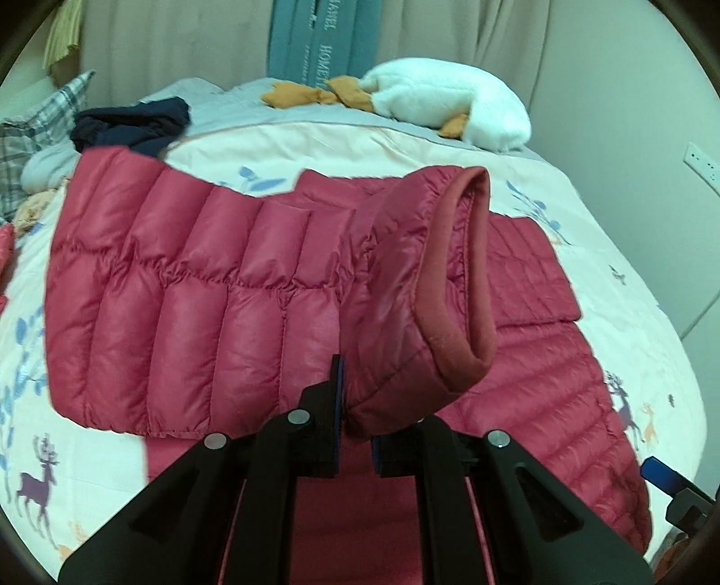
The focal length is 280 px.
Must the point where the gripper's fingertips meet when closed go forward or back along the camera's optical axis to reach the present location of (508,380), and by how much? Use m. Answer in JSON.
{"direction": "forward", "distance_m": 0.064}

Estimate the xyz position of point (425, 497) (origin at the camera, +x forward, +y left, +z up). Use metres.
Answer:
(0.049, -0.016, -0.046)

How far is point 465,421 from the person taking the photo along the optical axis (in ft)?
0.564

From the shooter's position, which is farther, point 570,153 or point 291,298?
point 570,153

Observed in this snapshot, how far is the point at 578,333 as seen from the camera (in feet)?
0.792

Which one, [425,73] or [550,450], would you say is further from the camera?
[425,73]

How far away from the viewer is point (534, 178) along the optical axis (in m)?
0.568

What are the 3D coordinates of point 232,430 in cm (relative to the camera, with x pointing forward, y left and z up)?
(12.8, 6.9, -7.7)

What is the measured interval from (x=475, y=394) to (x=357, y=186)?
29.8cm

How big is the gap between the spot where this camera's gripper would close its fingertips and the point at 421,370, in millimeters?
75

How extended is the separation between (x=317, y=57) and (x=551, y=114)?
1.136 m

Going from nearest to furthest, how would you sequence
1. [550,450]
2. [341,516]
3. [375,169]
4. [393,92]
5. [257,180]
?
[341,516], [550,450], [257,180], [375,169], [393,92]

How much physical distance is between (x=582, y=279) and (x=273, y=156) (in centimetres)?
59.3

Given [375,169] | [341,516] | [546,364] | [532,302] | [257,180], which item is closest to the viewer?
[341,516]

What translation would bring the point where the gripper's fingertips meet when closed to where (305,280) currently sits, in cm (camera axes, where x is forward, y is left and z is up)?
(4.1, 3.2, 4.2)

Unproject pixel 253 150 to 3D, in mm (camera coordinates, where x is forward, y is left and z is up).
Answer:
(449, 196, 268)

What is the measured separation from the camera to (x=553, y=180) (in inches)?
22.36

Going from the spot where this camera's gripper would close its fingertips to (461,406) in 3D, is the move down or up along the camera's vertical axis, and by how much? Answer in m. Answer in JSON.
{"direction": "down", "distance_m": 0.049}

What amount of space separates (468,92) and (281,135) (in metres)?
0.462

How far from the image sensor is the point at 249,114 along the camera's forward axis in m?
0.544

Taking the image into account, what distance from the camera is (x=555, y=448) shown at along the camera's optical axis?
150mm

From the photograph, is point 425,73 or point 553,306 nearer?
point 553,306

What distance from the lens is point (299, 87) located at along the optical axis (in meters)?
0.649

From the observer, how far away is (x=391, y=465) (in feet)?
0.217

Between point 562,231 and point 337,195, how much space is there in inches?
18.61

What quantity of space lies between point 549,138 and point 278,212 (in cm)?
145.0

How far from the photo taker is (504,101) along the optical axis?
0.521 metres
